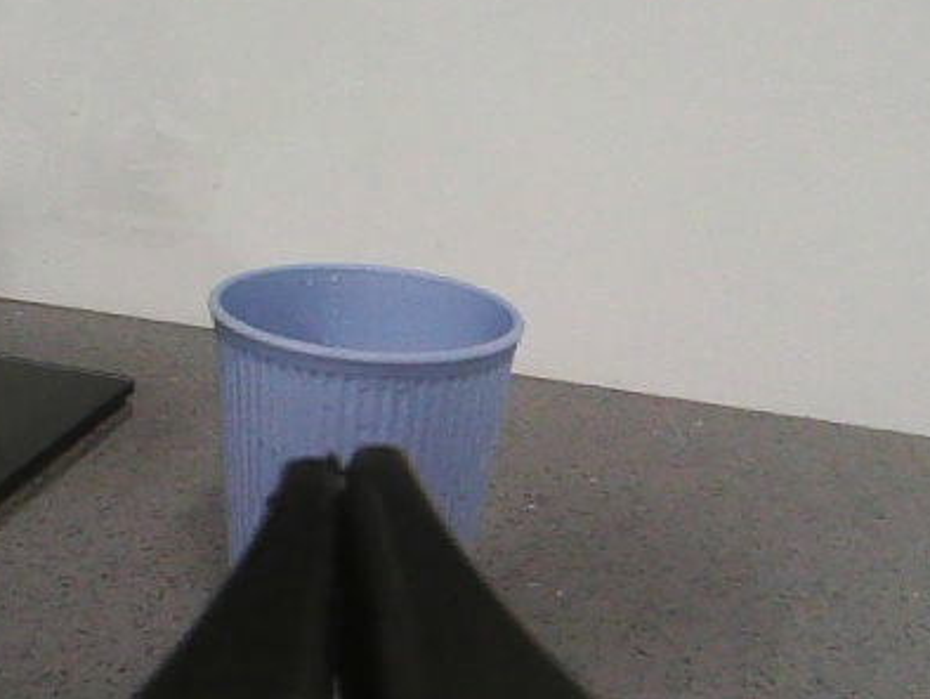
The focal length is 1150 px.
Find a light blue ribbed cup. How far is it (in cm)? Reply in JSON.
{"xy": [341, 355], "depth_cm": 25.8}
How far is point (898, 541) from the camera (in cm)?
43.3
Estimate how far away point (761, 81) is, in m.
0.528
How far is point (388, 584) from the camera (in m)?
0.085
